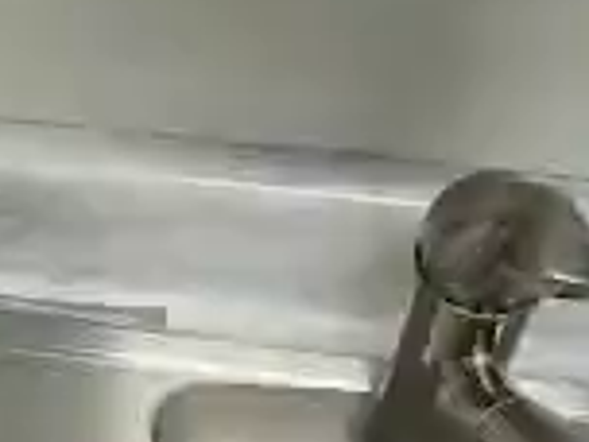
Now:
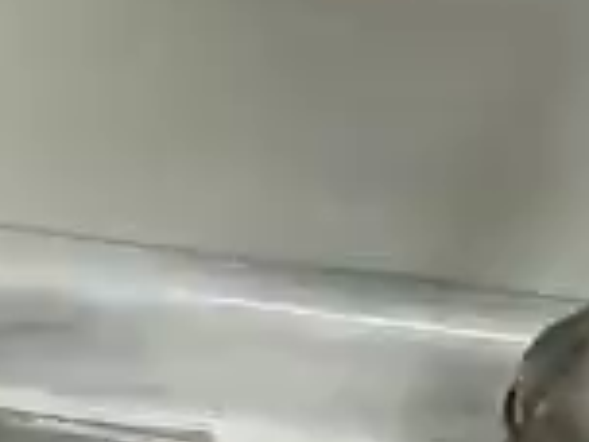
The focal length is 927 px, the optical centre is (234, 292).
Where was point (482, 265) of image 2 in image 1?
[401, 138]
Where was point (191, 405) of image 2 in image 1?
[144, 281]
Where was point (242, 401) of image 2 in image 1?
[187, 271]
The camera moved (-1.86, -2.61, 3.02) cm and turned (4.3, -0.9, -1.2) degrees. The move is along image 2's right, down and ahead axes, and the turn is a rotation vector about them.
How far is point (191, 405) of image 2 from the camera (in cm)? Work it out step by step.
Match in image 1: (144, 281)
Lens distortion: small
Without the rotation = (144, 281) rotated by (-4.3, 0.9, 1.2) degrees = (158, 349)
Disparity in y = 349 - 405 = -56 px
Pixels from centre = 349 - 292 = 57 px
Depth = (focal length · move down - pixels from centre · move ahead) / disparity = (927 · (-2.61) - 57 · 3.02) / (-56) = (-2419.47 - 172.14) / (-56) = -2591.61 / (-56) = 46.3 cm
